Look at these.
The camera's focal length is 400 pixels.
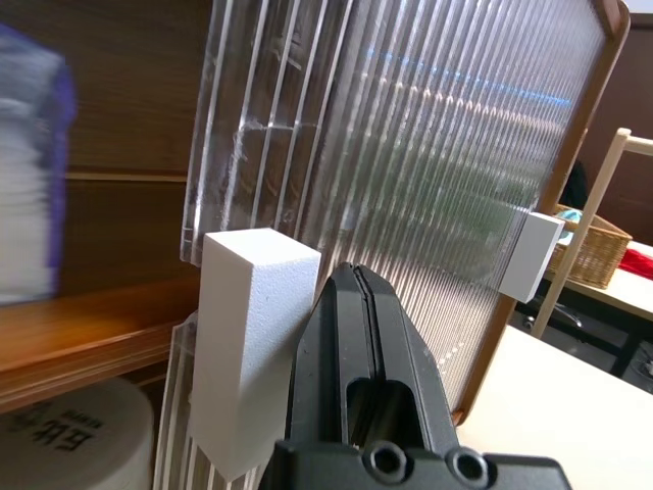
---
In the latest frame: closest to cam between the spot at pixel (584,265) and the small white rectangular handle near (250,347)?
the small white rectangular handle near (250,347)
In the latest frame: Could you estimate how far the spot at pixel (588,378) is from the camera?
around 52.7cm
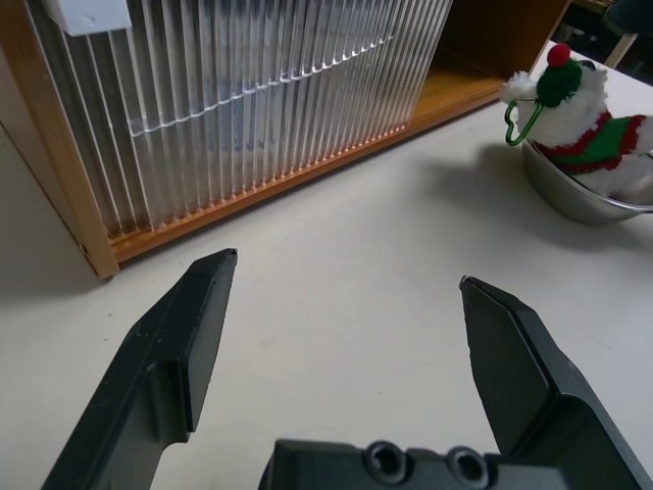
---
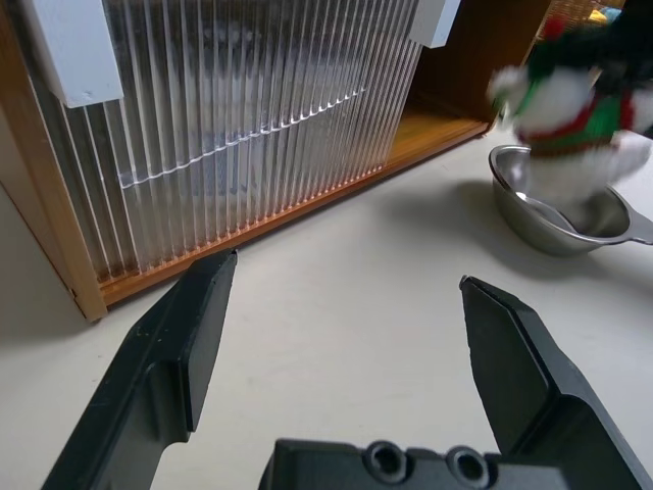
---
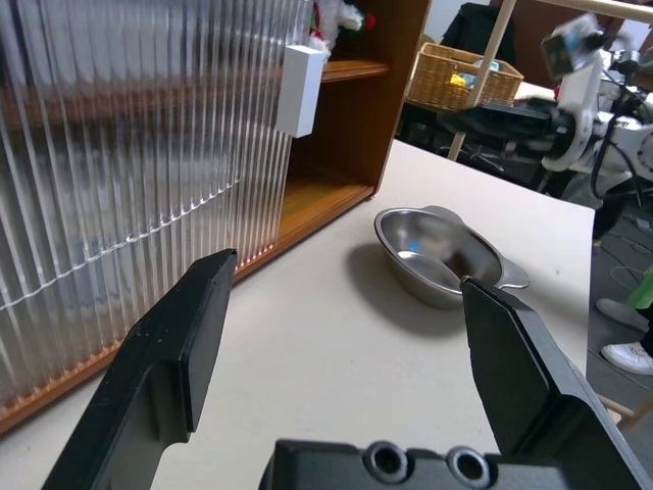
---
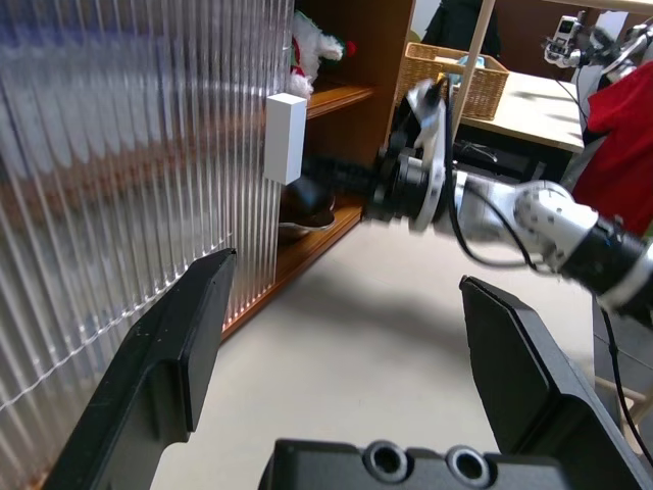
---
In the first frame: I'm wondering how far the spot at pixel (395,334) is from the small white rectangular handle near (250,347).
around 2.9cm
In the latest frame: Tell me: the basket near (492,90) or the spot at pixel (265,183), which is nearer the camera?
the spot at pixel (265,183)
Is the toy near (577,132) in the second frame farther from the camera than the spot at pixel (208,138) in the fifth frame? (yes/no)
yes
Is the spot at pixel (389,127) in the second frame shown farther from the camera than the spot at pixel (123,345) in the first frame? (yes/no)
yes
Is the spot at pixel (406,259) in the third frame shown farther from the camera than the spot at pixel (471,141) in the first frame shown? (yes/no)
yes
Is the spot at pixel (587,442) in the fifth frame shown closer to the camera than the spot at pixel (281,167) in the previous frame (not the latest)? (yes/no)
yes
